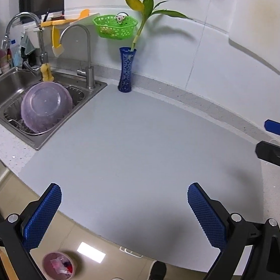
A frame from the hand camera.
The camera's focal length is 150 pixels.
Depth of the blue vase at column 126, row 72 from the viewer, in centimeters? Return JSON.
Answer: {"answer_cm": 52.0}
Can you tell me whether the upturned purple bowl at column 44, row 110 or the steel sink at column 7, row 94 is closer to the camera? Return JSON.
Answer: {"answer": "upturned purple bowl"}
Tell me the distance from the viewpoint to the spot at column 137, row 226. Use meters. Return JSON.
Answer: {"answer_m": 0.281}
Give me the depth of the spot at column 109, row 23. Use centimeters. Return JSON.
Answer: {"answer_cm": 44.1}
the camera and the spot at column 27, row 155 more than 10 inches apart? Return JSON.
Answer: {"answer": true}
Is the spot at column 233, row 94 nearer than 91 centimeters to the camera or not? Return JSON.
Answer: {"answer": true}
